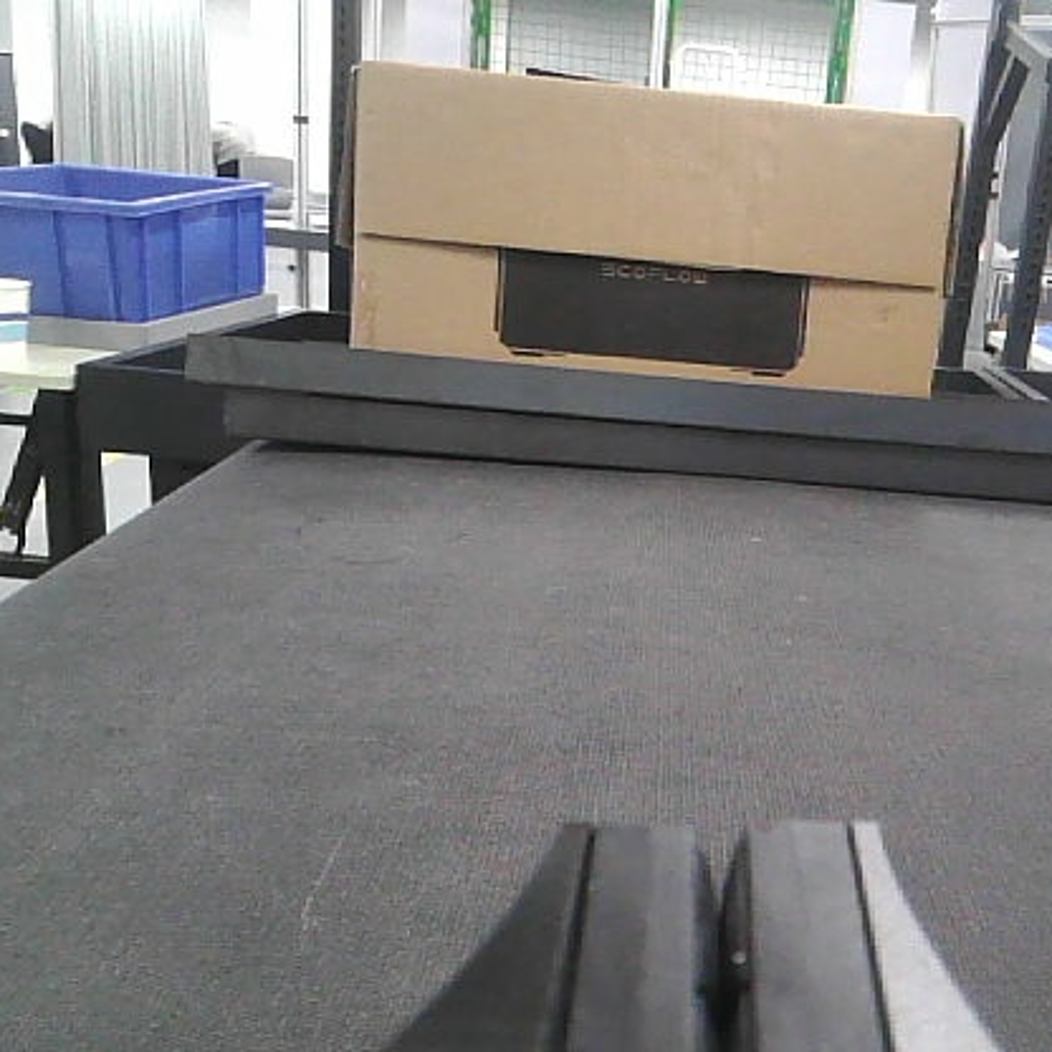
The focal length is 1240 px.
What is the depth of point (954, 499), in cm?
98.5
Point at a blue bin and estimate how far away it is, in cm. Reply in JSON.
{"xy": [92, 244], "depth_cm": 148.1}
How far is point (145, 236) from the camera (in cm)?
149.7
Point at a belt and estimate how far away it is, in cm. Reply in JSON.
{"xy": [678, 633], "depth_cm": 65.9}
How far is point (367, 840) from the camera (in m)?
0.443
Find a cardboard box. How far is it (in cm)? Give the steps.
Location: (651, 226)
Edges: (355, 203), (946, 262)
Size in pixels = sqrt((946 - 355)^2 + (262 - 203)^2) = 594 px
Actual size: about 45.6 cm
Depth = focal length * actual size / size in pixels = 1240 * 45.6 / 594 = 95.2 cm
